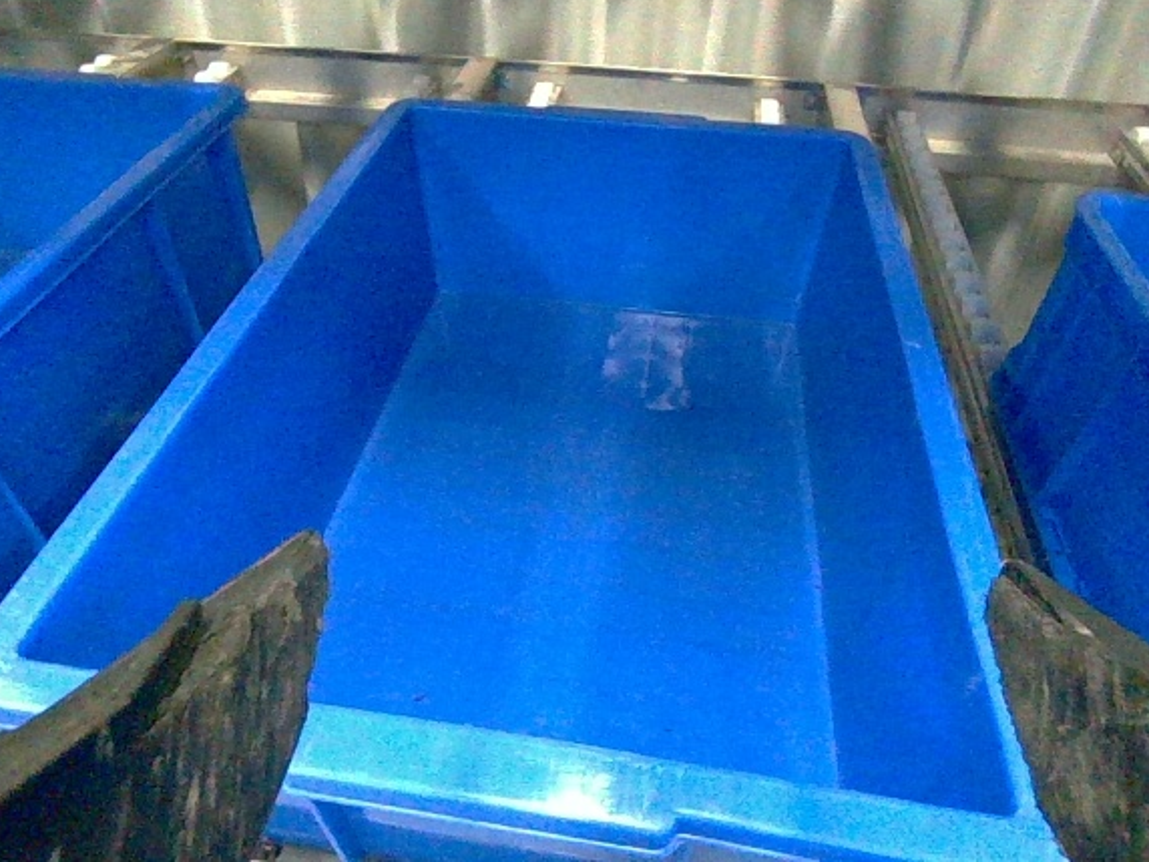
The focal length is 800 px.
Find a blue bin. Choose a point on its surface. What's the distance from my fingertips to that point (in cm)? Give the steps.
Where the fingertips would meet: pixel (650, 557), depth ≈ 10.2 cm
Blue bin: pixel (591, 380), depth ≈ 63.0 cm
Ahead = object depth - fingertip depth = 63.0 - 10.2 = 52.8 cm
Right of the fingertips ≈ 0.0 cm
Down from the fingertips ≈ -2.8 cm
Straight-line distance = sqrt(ahead^2 + right^2 + down^2) = sqrt(52.8^2 + 0.0^2 + (-2.8)^2) = 52.9 cm
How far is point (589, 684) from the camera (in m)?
0.430
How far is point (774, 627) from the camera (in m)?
0.458
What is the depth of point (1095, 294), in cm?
47.8
